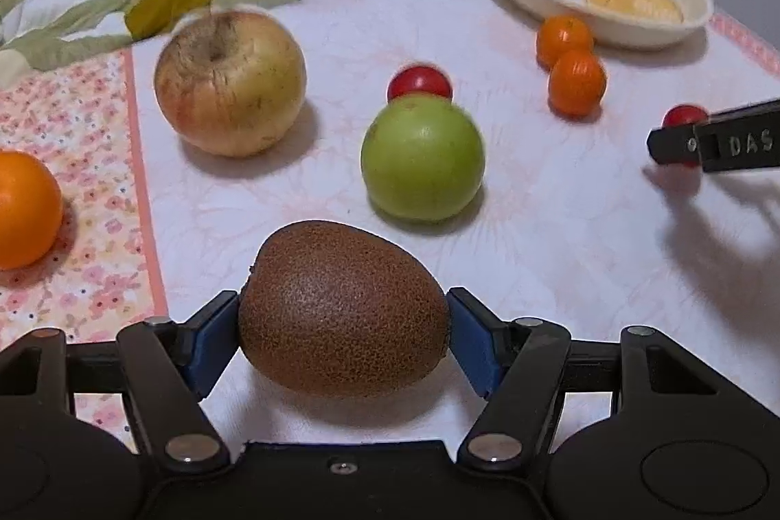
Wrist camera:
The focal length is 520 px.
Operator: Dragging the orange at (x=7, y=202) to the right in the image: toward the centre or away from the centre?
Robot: Toward the centre
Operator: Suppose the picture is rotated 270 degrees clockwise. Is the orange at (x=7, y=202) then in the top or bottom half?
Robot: Bottom
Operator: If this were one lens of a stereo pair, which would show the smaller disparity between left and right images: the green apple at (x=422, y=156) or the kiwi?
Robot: The green apple
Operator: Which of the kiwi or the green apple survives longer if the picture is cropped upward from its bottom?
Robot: The green apple
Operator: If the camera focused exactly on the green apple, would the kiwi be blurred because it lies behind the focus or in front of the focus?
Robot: In front of the focus
